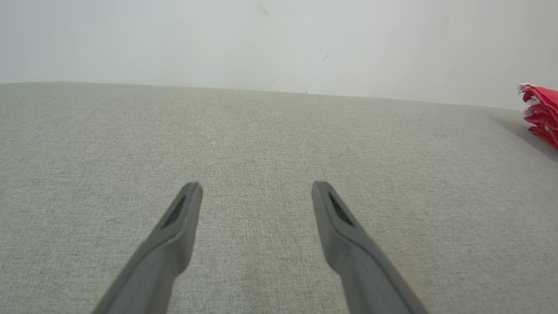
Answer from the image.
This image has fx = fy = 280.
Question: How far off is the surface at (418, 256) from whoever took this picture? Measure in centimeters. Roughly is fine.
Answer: 20

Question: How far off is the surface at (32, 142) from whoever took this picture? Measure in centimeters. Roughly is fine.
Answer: 23

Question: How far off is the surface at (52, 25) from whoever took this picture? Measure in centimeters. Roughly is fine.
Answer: 50

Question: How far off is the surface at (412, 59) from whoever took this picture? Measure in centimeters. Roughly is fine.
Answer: 72

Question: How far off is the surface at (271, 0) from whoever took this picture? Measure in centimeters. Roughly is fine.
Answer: 57

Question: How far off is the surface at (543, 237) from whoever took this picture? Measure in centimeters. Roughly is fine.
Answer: 24

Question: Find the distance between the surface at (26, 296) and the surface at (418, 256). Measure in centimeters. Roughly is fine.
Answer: 24

